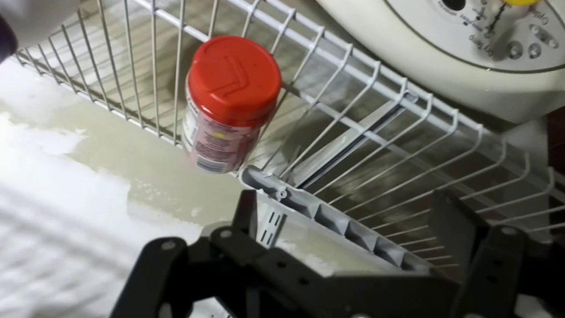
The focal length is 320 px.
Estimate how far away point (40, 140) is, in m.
0.452
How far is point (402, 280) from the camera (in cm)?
9.4
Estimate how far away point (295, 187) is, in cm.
42.9
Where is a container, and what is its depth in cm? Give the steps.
Pixel: (229, 106)
Endpoints: (186, 94), (272, 116)
Span in the image = sqrt((272 - 186)^2 + (116 - 94)^2) = 89 px
Actual span: about 6.4 cm
Distance from the camera = focal length * actual span / span in the image = 320 * 6.4 / 89 = 23.0 cm
